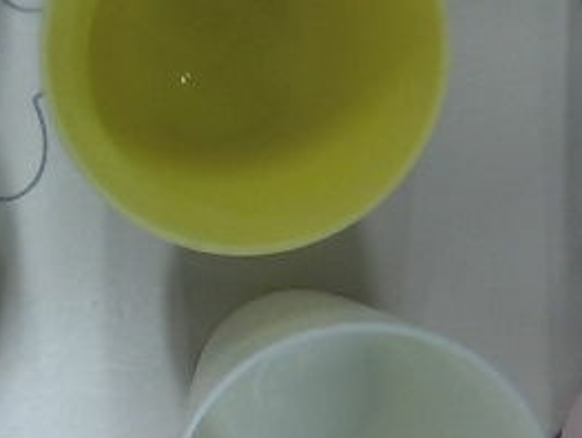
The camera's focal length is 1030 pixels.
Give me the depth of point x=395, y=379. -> Approx. 0.283 metres.
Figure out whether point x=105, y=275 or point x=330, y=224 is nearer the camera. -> Point x=330, y=224.
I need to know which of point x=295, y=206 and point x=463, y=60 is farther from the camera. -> Point x=463, y=60.
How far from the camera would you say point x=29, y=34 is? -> Approx. 0.265 metres.
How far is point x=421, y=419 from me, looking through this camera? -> Approx. 0.267 metres.
